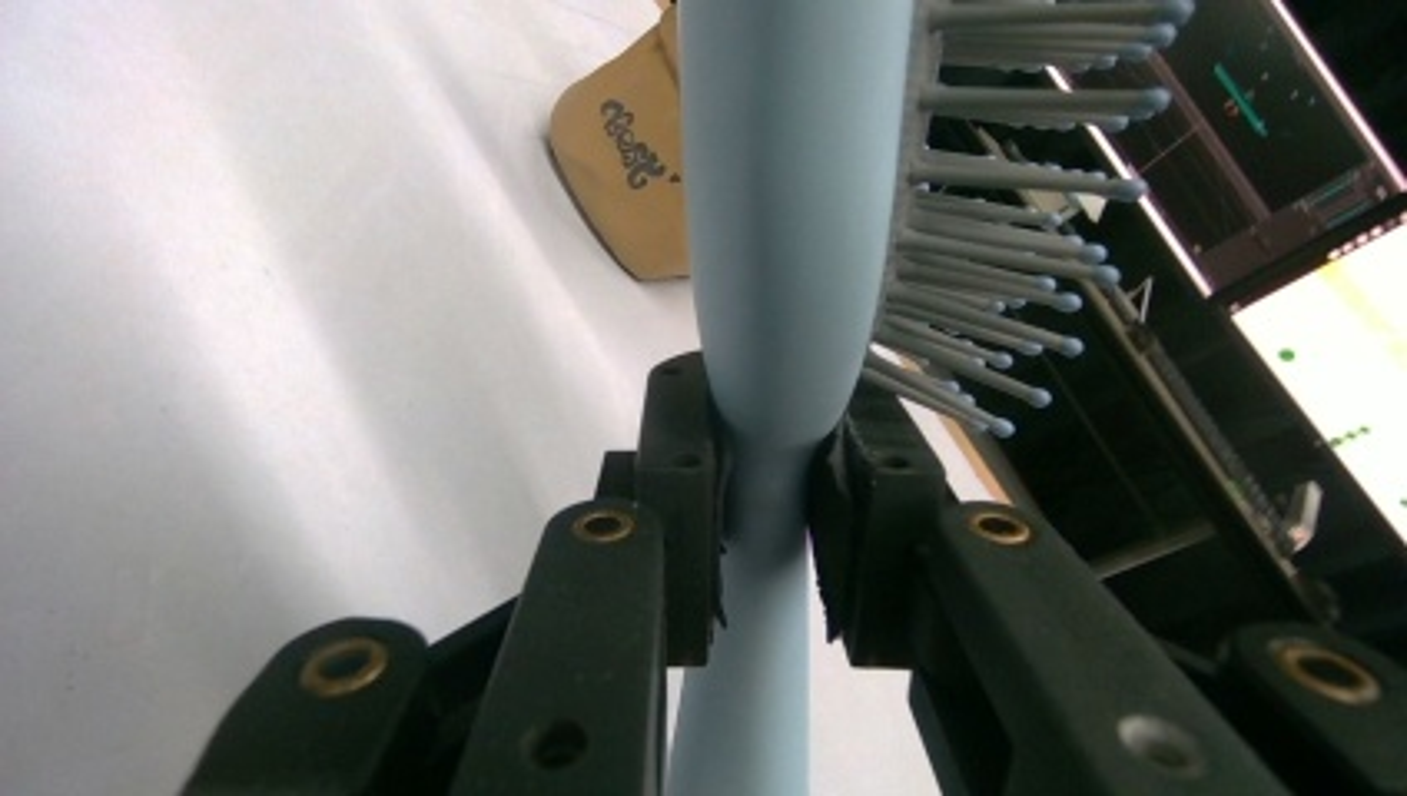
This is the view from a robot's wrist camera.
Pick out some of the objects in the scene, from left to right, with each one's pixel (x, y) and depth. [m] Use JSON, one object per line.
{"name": "computer monitor", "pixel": [1259, 154], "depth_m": 1.339}
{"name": "computer monitor", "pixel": [1332, 336], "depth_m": 1.311}

